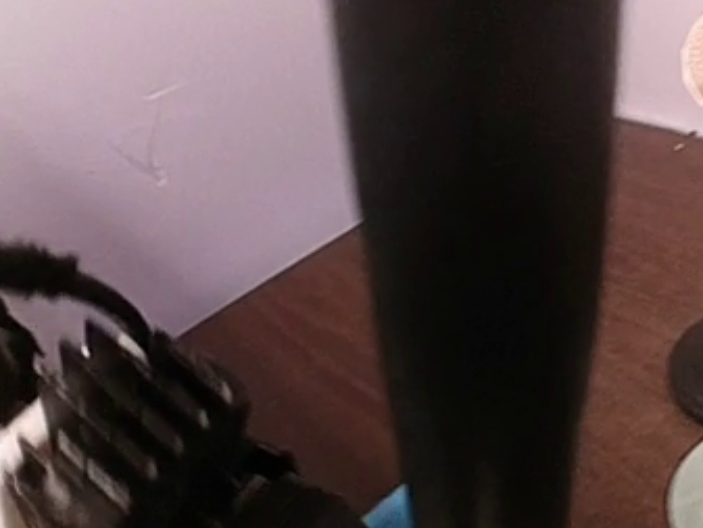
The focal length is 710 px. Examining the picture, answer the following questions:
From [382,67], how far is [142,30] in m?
0.68

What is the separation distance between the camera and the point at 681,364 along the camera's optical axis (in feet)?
1.39

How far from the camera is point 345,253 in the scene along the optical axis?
71.9cm

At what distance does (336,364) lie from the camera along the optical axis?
0.57m

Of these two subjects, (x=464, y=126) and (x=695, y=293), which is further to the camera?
(x=695, y=293)

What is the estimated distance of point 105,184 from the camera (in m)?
0.67

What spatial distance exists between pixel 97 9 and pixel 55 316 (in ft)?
0.95

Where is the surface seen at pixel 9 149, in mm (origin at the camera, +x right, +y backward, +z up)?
(-326, -615, 109)

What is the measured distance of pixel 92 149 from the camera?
656 millimetres

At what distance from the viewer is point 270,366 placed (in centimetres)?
60.0

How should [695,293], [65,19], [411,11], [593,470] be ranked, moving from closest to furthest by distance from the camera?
[411,11] → [593,470] → [695,293] → [65,19]

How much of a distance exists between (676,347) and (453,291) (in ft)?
1.50

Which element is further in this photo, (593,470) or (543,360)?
(593,470)

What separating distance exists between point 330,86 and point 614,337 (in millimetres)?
429

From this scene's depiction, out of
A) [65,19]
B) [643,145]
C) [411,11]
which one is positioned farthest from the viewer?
[643,145]

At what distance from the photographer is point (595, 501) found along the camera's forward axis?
377mm

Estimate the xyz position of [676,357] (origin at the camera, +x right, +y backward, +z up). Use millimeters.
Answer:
(214, -429, -62)

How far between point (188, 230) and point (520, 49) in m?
0.72

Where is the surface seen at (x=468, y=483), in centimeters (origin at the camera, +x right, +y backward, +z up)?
(0.8, -4.5, -1.5)

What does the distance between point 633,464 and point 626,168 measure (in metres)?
0.39

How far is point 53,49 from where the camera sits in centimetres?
60.8

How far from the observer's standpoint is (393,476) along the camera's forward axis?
451mm

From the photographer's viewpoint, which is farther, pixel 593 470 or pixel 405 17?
pixel 593 470
